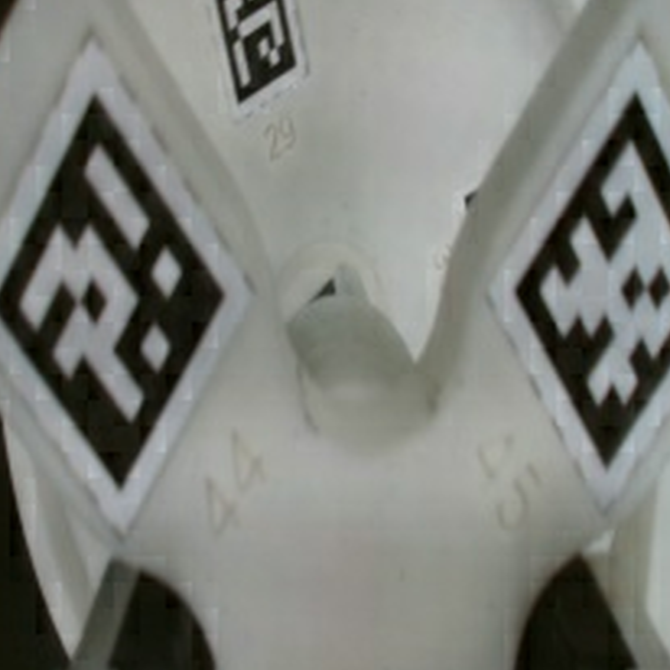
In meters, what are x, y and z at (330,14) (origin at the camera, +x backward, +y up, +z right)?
(-0.161, 0.057, -0.002)

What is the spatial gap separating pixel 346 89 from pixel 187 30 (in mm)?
50

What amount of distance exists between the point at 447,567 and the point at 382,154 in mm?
116

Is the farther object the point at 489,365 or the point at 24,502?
the point at 24,502

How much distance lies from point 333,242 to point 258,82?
1.48 inches

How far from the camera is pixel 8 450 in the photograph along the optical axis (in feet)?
0.571

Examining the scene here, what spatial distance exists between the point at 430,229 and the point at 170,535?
128 millimetres

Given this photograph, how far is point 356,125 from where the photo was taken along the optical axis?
166 millimetres

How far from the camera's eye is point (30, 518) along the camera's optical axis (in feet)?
0.551

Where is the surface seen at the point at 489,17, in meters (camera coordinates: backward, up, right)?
(-0.163, 0.056, 0.049)

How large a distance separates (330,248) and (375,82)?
0.033m

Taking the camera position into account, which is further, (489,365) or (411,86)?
(411,86)

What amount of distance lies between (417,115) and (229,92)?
0.198ft

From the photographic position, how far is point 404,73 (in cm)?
16.4

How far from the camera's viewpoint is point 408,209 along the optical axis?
171mm

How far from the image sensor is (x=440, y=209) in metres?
0.171

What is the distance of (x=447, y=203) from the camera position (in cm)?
17.1

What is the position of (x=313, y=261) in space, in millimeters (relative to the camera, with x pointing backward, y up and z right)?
(-163, 13, -7)

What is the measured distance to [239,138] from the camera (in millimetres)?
162

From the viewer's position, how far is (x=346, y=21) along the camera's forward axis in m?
0.161

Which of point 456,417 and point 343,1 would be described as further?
point 343,1
